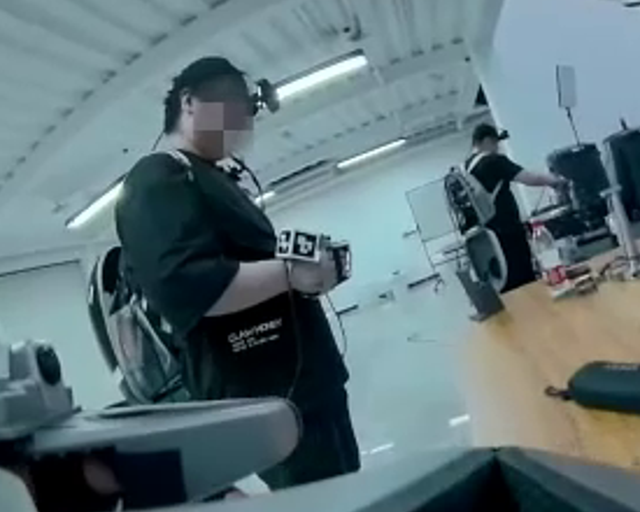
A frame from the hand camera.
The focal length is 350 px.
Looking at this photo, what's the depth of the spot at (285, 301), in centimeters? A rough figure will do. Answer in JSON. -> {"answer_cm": 80}
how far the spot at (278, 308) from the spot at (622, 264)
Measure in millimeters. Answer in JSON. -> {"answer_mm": 874}
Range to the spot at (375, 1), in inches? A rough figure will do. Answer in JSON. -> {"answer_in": 101}
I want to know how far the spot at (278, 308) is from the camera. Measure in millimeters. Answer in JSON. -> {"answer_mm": 789}
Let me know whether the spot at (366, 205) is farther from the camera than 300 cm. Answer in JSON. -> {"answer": true}
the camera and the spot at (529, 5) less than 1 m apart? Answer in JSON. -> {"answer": false}
